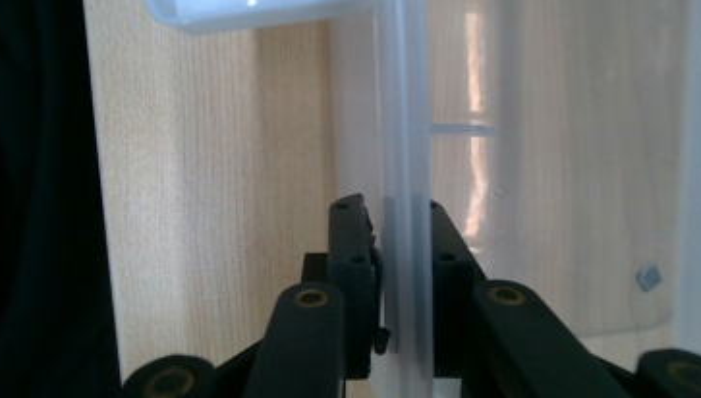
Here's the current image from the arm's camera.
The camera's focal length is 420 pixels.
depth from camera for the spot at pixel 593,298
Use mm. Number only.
195
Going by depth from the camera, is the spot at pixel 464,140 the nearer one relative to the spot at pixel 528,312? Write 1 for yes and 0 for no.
0
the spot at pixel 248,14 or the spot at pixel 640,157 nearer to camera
spot at pixel 248,14
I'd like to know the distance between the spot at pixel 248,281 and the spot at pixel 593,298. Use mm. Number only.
157
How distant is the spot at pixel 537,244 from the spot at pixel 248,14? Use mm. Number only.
155
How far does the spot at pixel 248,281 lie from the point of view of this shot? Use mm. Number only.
164
